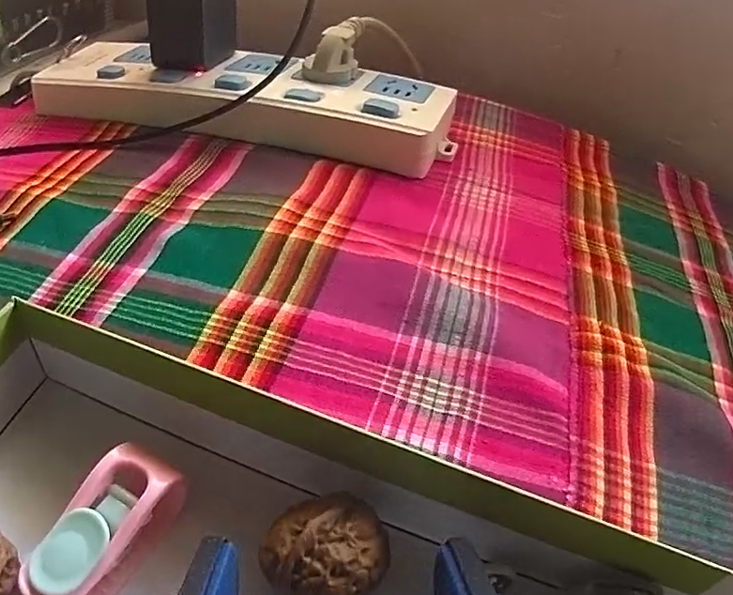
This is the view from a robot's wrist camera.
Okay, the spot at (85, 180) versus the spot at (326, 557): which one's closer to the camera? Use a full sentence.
When the spot at (85, 180) and the spot at (326, 557) are compared by distance to the camera, the closer is the spot at (326, 557).

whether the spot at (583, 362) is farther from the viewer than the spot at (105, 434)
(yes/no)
yes

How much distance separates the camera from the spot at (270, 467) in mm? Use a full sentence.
The camera is separated from the spot at (270, 467) by 142 millimeters.

